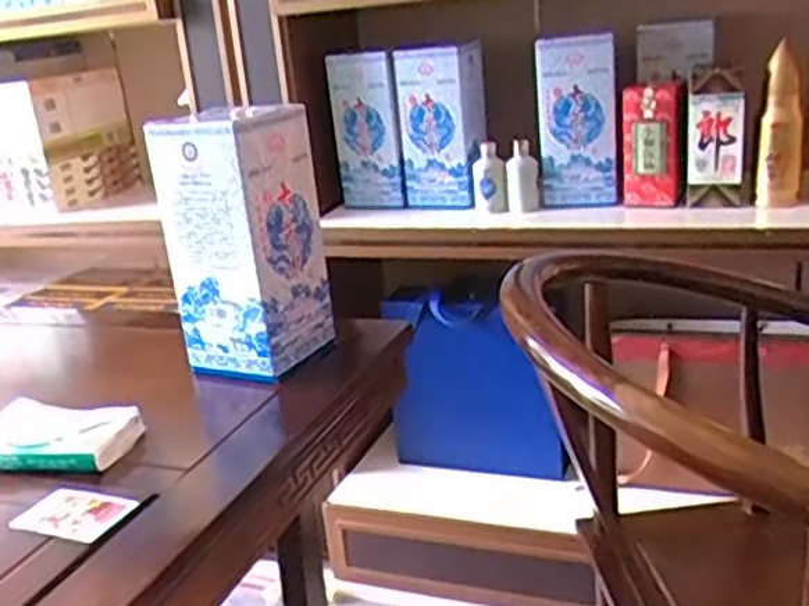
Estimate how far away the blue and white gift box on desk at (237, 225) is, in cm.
93.5
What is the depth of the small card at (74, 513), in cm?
69.1
